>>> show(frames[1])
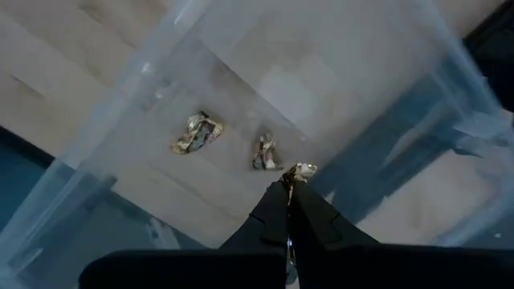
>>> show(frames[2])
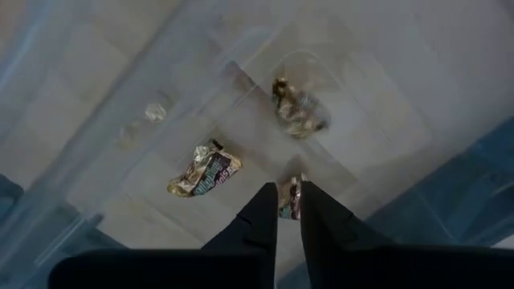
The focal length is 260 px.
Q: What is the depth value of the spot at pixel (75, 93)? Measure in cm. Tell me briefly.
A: 17.9 cm from the camera.
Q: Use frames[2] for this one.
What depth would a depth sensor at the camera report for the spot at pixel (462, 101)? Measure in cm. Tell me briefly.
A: 17.4 cm from the camera.
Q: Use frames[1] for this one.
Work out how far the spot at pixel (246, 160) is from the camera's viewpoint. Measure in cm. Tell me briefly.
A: 28.6 cm.
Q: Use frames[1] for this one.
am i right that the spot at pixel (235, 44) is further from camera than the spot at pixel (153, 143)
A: no
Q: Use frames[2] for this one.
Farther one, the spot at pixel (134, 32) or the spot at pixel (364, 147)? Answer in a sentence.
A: The spot at pixel (364, 147) is further.
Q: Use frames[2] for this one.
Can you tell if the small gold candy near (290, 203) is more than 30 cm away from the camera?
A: no
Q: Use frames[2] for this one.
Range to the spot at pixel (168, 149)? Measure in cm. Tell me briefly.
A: 19.6 cm from the camera.
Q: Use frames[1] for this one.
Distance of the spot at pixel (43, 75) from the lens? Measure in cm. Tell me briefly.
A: Looks like 23.9 cm.
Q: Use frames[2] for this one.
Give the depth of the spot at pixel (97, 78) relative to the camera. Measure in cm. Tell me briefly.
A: Estimated at 17.5 cm.
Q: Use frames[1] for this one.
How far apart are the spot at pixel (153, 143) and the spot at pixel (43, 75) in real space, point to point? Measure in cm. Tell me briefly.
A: Somewhere around 11.4 cm.
